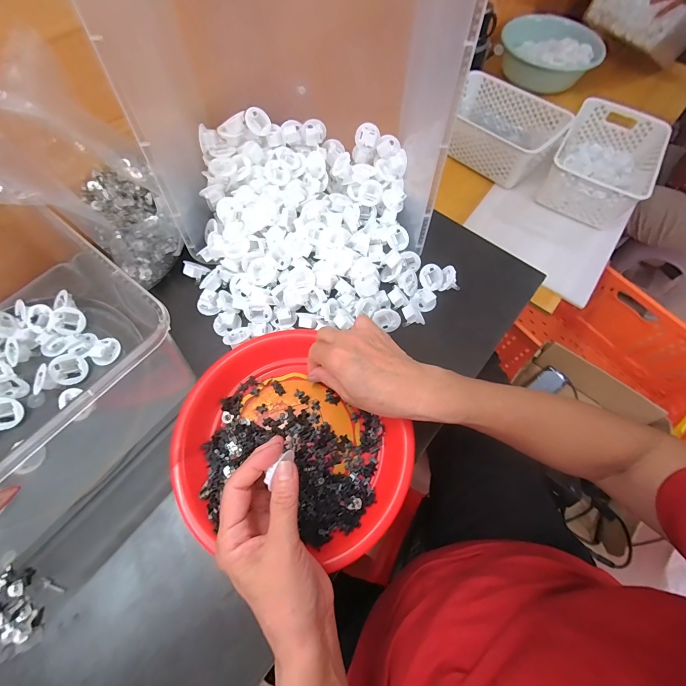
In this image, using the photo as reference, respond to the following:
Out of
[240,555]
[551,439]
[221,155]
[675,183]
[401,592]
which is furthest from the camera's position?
[675,183]

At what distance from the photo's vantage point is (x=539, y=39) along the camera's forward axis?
105.6cm

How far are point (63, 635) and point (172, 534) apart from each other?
0.106 metres

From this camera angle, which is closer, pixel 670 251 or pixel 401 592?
pixel 401 592

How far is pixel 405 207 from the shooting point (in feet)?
1.495

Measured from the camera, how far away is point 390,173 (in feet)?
1.485

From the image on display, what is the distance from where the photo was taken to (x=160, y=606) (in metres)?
0.289

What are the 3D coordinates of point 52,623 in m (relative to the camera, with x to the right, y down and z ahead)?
(-0.251, 0.242, 0.286)

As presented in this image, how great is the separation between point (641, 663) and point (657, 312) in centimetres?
116.4

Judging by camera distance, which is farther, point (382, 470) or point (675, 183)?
point (675, 183)

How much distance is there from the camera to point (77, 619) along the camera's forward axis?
287mm

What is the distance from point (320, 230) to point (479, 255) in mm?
217

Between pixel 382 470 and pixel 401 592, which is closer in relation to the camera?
pixel 382 470

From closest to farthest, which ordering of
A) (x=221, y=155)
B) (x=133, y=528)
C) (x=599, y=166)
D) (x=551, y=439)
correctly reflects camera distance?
(x=551, y=439) < (x=133, y=528) < (x=221, y=155) < (x=599, y=166)

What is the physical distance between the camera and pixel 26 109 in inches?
10.74

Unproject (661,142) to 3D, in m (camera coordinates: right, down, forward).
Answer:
(0.798, -0.501, 0.830)

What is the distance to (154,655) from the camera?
10.86 inches

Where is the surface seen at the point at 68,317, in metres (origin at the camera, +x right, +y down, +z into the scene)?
(-0.325, -0.030, 0.392)

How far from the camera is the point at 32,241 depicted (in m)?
0.397

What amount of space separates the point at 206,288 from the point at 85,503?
0.840 feet

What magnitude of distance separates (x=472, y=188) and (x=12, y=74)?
888mm

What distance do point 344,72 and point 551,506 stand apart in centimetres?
62.7

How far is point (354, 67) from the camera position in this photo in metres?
0.407
